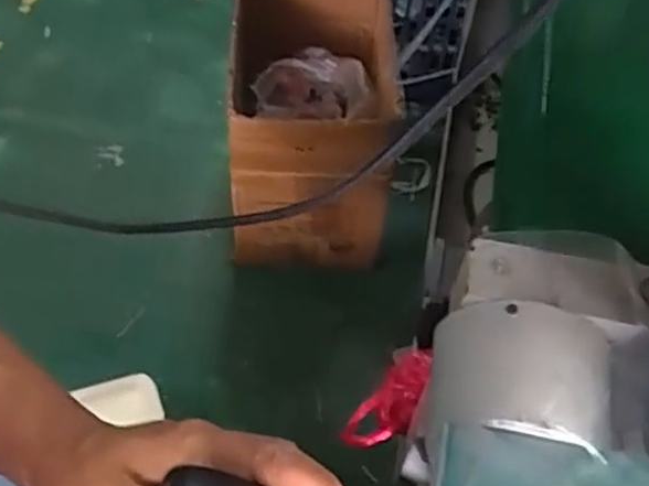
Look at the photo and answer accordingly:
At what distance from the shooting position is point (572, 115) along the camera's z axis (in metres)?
1.436

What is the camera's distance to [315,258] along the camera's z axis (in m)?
1.257

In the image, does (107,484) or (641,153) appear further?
(641,153)

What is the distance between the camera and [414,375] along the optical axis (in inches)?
26.40

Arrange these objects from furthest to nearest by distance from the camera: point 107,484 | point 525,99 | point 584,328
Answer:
point 525,99 > point 584,328 > point 107,484

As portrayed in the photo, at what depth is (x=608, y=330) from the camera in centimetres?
38.3

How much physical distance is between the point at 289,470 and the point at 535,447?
6.45 inches

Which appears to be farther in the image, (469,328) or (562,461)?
(469,328)

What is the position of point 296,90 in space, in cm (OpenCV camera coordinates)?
(-5.2, -28.1, 131.1)

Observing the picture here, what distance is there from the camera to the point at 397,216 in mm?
1539

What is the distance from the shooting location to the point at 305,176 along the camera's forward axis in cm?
108.3

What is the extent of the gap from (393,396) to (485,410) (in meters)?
0.310

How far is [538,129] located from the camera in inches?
58.63

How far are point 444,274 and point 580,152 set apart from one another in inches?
40.08

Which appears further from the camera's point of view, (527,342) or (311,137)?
(311,137)

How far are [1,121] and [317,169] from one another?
888mm

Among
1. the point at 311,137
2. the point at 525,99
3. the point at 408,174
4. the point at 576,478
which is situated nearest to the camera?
the point at 576,478

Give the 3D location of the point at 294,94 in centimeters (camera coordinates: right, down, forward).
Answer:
(-5.7, -27.7, 132.0)

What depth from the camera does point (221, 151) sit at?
1.624 meters

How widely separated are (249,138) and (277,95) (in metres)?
0.332

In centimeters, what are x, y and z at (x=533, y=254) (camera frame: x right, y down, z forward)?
(11.5, 0.6, 39.5)

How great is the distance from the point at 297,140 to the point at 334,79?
249 millimetres

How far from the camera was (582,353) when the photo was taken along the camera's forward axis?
372 mm
